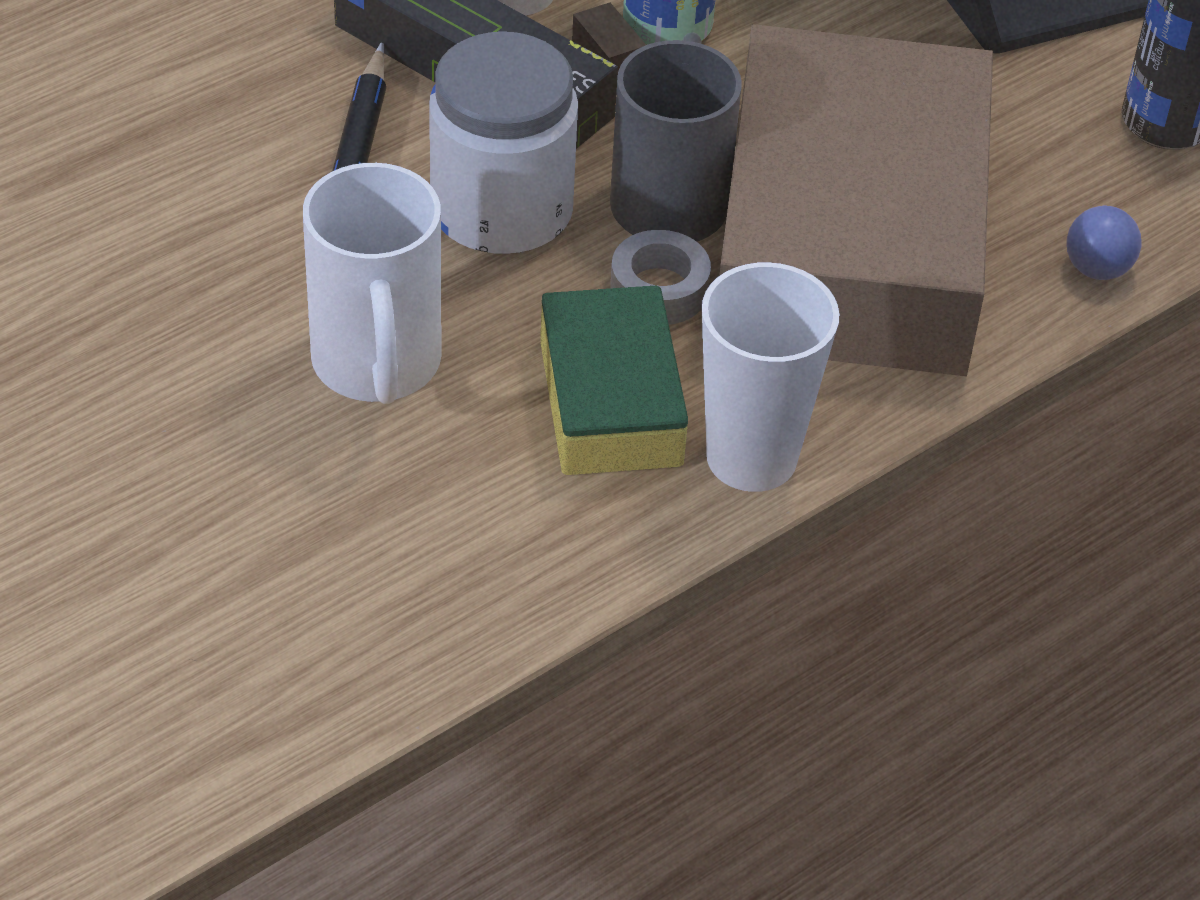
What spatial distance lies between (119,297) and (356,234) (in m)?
0.139

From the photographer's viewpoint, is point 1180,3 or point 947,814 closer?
point 1180,3

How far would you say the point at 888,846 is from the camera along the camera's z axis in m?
2.010

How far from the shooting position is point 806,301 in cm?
130.6

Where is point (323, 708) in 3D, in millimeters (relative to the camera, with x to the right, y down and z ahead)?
(-128, 120, 1249)

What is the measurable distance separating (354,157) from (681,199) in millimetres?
183

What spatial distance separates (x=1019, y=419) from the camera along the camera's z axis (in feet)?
4.654

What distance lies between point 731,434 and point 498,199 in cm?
19.7

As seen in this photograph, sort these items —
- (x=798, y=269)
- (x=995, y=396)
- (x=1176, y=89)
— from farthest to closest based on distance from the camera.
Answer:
(x=1176, y=89) → (x=995, y=396) → (x=798, y=269)

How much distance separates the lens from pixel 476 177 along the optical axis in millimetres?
1403

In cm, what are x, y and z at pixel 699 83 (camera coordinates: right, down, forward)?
(5.4, -19.8, 145.1)

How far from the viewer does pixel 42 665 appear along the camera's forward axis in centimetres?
125.8

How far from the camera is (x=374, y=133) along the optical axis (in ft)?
4.906

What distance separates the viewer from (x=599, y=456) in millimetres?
1339

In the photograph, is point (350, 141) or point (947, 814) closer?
point (350, 141)

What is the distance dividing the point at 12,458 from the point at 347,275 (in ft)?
0.639

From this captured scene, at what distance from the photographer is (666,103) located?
1.465 meters

